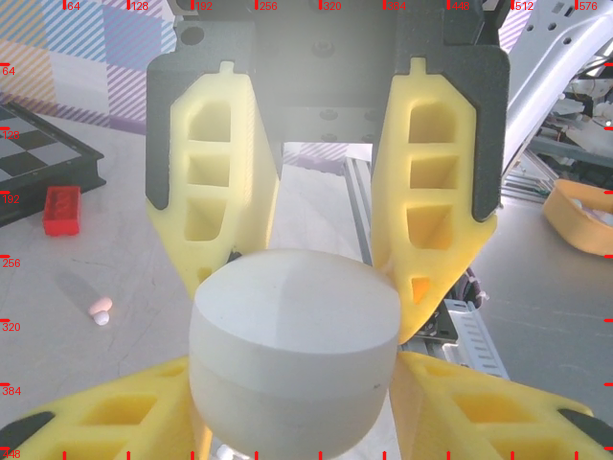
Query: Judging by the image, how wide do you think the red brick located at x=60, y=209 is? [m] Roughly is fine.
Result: 0.04 m
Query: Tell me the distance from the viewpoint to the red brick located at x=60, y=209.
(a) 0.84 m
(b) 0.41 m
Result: b
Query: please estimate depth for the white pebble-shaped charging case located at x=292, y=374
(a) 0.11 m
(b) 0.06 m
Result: b
